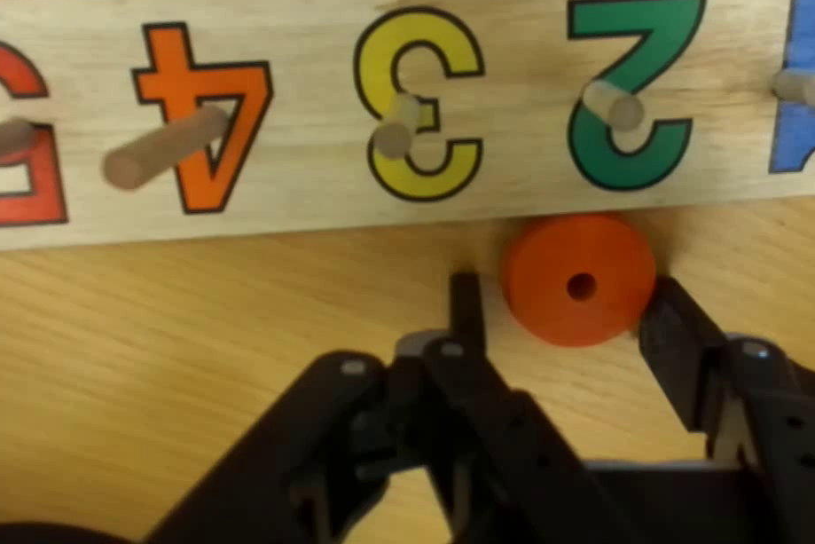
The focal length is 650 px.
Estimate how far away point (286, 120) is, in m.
0.14
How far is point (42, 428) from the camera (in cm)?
18.0
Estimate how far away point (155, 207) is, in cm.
14.4
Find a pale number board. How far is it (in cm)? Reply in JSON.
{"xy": [508, 109], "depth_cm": 13.8}
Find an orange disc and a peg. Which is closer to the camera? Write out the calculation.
Orange disc: pixel (579, 255), depth ≈ 15.3 cm
Peg: pixel (395, 135), depth ≈ 10.9 cm
Compare the depths: 10.9 < 15.3
Closer: peg
